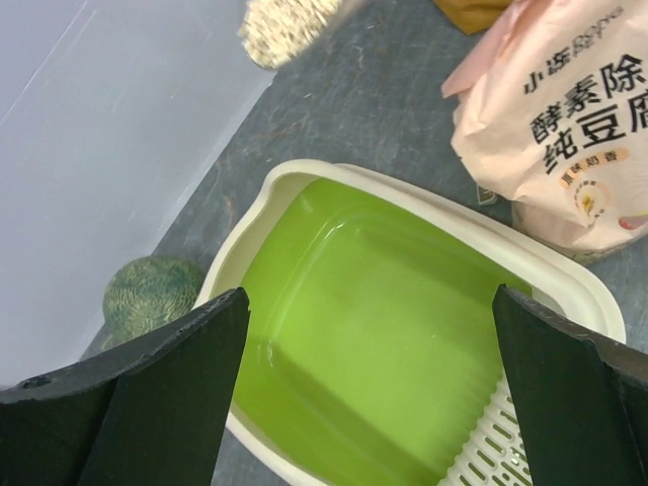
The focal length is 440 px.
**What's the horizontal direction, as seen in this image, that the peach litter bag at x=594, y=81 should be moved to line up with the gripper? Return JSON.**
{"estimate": "left"}

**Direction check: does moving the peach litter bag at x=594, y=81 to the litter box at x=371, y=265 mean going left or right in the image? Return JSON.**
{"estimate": "left"}

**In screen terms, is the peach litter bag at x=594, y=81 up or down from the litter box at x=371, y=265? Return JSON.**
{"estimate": "up"}

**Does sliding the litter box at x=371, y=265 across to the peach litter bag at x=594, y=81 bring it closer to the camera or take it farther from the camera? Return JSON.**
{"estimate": "closer"}

